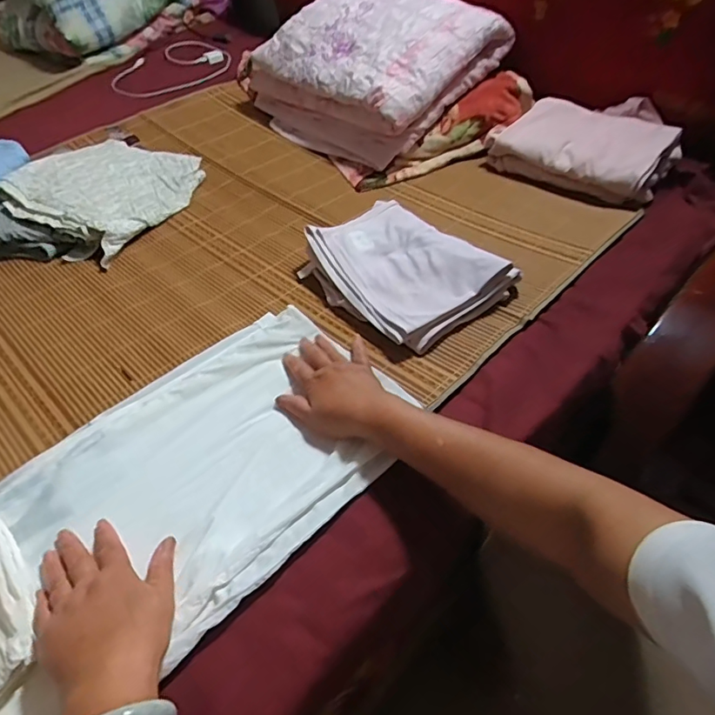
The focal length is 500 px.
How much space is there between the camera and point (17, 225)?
78.6cm

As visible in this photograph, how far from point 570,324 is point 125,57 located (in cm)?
130.6

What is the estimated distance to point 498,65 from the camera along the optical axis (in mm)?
1022

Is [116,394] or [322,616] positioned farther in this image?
[116,394]

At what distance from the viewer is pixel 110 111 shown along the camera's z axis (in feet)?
3.724

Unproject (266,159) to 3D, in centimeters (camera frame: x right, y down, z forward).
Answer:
(-18.0, -39.2, 99.8)

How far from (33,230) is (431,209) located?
0.648 m

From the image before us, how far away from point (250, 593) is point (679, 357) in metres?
0.528

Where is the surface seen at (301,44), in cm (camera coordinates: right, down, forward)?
(-11.2, -62.6, 100.6)

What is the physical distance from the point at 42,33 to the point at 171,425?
4.236 feet

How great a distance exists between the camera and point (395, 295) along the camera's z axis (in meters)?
0.667

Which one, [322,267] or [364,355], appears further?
[322,267]

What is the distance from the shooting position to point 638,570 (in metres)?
0.313

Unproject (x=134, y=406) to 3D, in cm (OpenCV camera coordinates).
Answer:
(-25.7, 5.7, 57.9)

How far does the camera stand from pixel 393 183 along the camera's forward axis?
0.937 m

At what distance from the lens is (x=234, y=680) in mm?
401

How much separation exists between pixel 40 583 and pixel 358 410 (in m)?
0.325

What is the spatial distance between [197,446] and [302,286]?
30.2cm

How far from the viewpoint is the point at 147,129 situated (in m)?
1.070

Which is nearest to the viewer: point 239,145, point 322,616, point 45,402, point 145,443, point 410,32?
point 322,616

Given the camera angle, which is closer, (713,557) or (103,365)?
(713,557)

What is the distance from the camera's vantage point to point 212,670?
400 mm

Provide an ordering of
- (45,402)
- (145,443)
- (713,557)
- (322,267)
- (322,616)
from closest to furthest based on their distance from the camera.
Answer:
(713,557), (322,616), (145,443), (45,402), (322,267)
